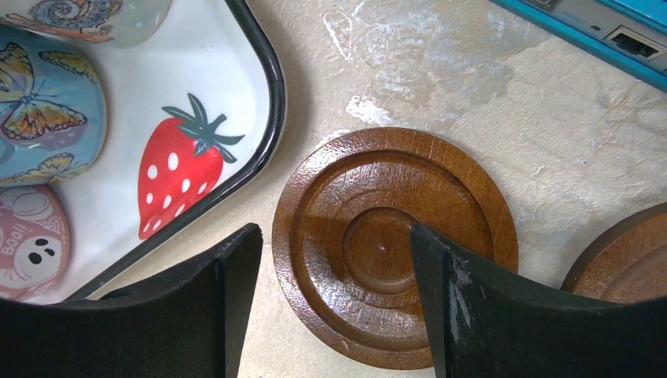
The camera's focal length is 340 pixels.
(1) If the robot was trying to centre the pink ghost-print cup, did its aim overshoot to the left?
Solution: no
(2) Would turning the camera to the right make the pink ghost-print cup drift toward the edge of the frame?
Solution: yes
